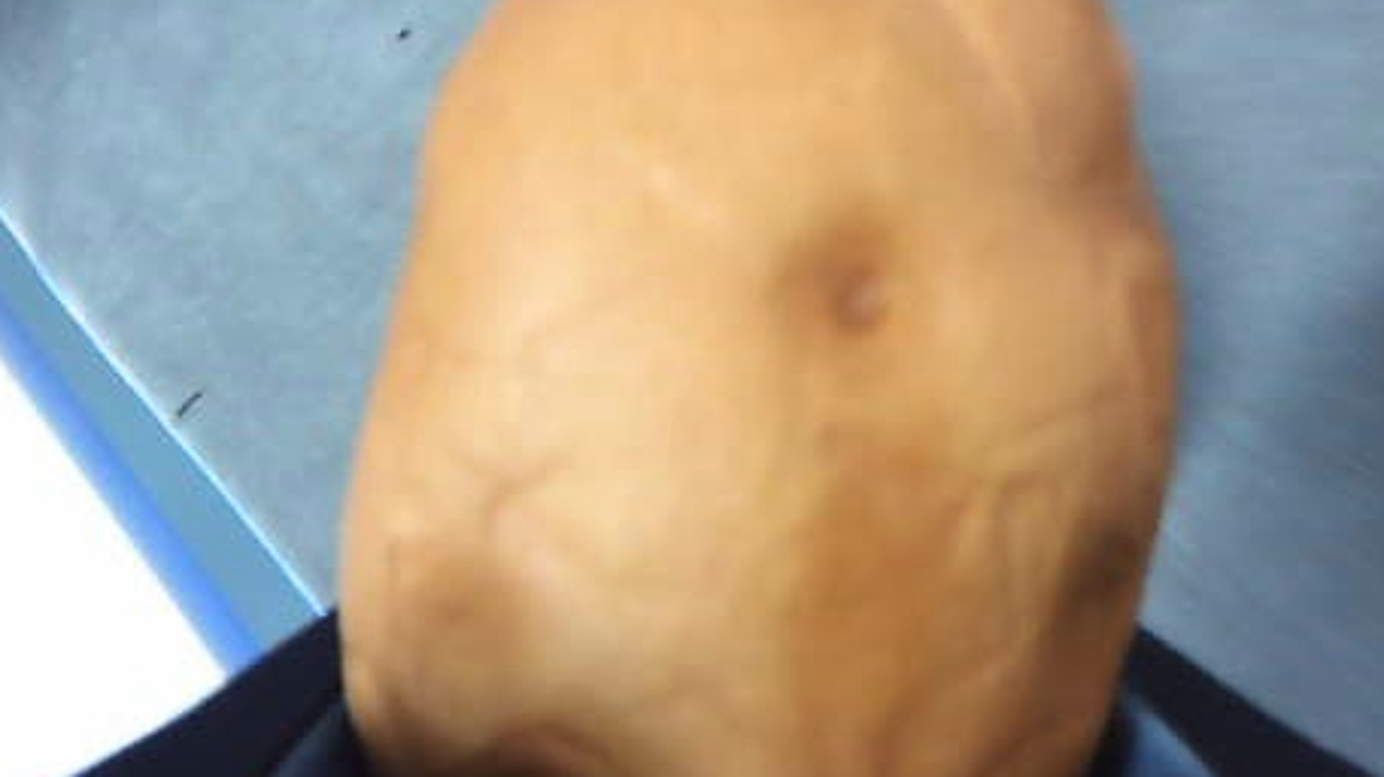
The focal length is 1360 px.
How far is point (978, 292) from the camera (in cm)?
7.9
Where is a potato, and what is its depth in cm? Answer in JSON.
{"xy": [766, 444], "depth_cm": 7.5}
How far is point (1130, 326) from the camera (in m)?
0.084
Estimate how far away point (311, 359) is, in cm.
34.4
